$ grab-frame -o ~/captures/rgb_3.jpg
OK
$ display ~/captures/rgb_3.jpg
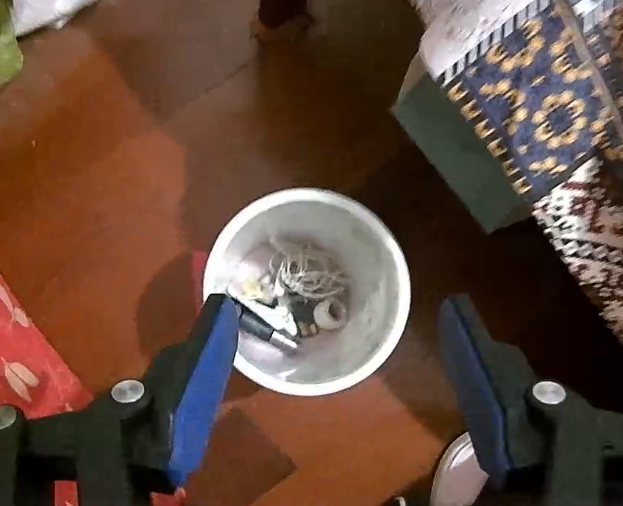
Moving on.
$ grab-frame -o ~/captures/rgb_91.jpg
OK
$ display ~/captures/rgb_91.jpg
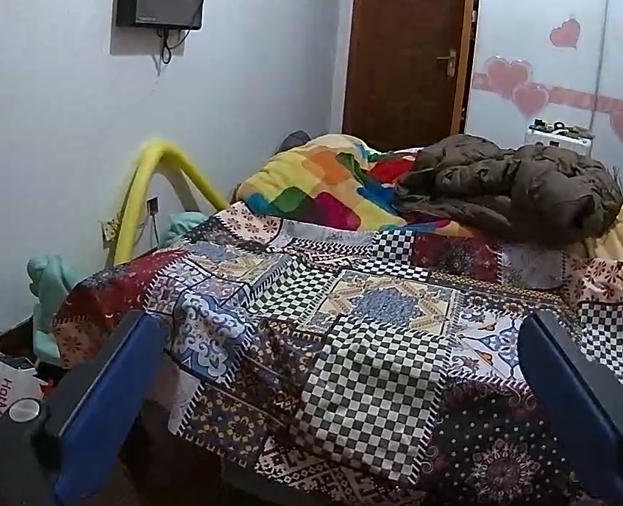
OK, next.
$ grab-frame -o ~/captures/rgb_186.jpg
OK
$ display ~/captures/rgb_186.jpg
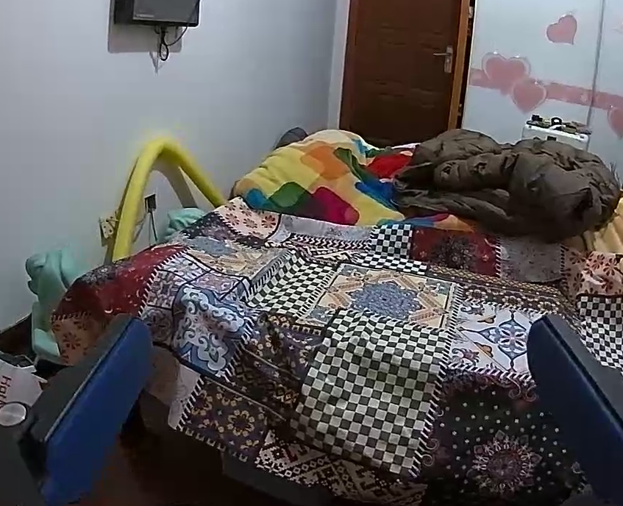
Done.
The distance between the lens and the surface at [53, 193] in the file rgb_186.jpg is 50 inches.
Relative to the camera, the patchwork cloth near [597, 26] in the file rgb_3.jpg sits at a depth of 9 inches.
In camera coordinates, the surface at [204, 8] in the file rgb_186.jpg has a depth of 66 inches.
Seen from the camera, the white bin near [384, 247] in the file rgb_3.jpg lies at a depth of 16 inches.
